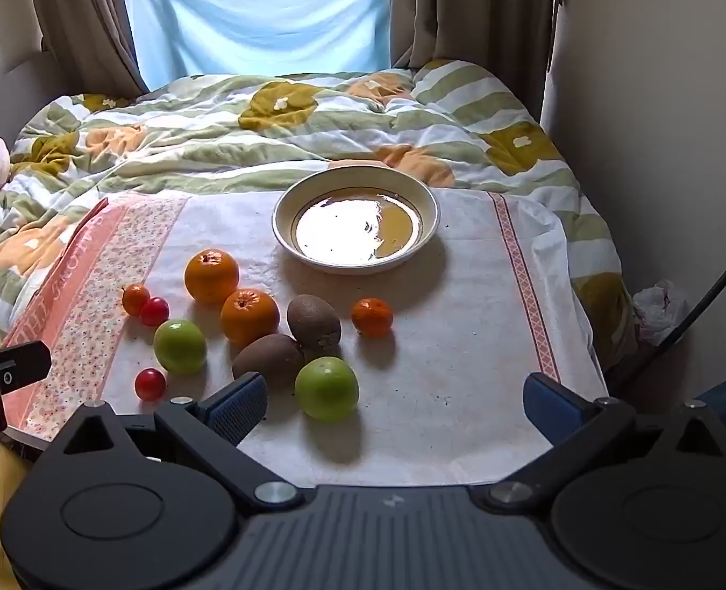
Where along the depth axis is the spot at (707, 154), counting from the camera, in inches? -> 21.7 in
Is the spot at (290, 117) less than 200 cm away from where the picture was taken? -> Yes
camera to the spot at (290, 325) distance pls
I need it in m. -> 0.367 m
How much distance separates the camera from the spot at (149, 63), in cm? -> 141.5 cm
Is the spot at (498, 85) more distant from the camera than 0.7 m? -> Yes
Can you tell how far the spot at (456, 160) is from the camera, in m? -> 0.873 m
